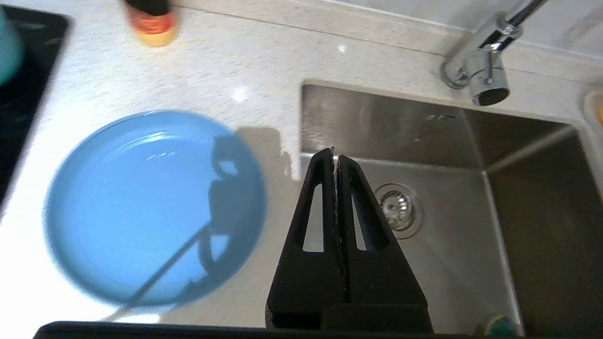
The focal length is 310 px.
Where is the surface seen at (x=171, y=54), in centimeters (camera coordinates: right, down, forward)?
(-16.1, -14.8, 37.6)

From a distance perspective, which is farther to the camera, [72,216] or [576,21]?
[576,21]

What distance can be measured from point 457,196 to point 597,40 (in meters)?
0.346

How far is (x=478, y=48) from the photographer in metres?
0.433

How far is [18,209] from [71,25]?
0.728 ft

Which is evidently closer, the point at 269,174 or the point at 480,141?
the point at 269,174

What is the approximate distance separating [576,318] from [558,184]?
22.7 centimetres

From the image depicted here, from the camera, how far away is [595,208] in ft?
1.614

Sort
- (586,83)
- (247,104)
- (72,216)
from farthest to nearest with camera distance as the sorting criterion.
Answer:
(586,83) > (247,104) > (72,216)

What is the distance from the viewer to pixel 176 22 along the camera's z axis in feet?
1.291

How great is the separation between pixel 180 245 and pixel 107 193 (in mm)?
87

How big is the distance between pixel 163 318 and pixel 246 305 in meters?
0.075

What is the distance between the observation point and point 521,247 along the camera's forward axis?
0.600 meters

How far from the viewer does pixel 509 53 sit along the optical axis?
50.4 centimetres

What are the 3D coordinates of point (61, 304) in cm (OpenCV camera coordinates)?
(-20.7, 11.3, 26.2)

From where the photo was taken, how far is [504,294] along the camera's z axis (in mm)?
602

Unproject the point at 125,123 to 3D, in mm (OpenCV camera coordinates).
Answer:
(-172, -50, 297)

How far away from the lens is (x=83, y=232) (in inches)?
10.90

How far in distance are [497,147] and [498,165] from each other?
0.266 feet

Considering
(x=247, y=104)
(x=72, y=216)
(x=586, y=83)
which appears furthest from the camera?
(x=586, y=83)

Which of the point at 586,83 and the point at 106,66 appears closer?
the point at 106,66

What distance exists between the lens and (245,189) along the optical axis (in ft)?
1.079

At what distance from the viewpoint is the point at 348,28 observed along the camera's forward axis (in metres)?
0.454
